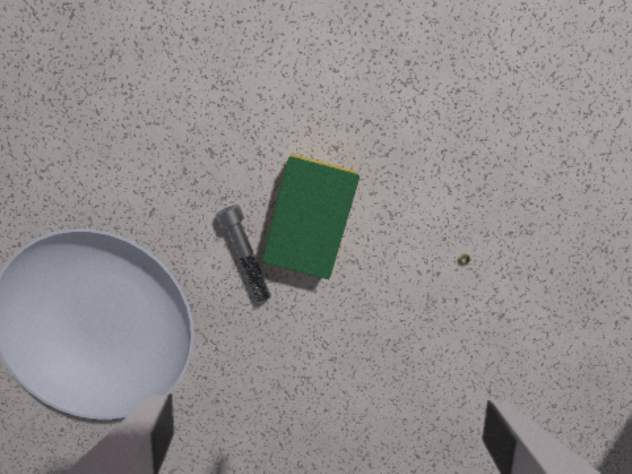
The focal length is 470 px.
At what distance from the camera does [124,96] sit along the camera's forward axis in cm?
43.2

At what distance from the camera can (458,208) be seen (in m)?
0.459

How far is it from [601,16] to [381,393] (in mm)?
410

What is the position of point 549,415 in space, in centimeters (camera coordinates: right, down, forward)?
(25.0, 19.1, 51.3)

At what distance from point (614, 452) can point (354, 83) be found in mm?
482

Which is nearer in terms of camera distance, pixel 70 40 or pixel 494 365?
pixel 70 40

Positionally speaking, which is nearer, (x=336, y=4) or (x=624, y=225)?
(x=336, y=4)

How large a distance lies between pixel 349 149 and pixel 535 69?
0.587 ft

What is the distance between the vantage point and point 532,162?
45.0cm

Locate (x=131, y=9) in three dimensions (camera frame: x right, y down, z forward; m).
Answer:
(-0.166, -0.203, 0.414)

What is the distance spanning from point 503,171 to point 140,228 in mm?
356

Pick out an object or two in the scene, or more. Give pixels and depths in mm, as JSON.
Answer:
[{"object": "bowl", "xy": [91, 323], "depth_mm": 480}, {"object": "bolt", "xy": [244, 250], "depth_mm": 447}, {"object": "sponge", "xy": [310, 216], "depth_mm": 424}]

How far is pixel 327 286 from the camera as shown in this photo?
47.7cm

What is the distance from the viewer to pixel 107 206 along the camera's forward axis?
456 millimetres

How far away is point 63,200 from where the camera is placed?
0.454 metres

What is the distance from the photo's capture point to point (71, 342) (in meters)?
0.483

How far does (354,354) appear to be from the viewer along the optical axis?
1.625 ft
